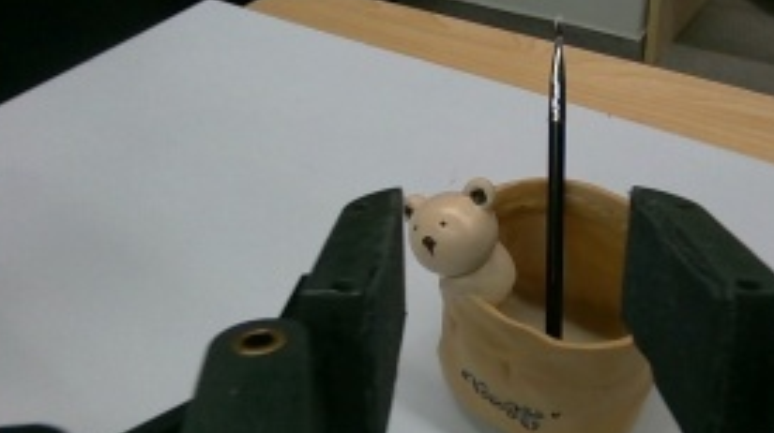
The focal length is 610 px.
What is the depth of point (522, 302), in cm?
24.3
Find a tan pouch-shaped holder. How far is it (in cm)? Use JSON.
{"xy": [553, 389], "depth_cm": 18.5}
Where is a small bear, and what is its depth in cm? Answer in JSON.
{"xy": [457, 248], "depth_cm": 17.6}
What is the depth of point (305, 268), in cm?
30.5
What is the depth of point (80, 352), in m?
0.279
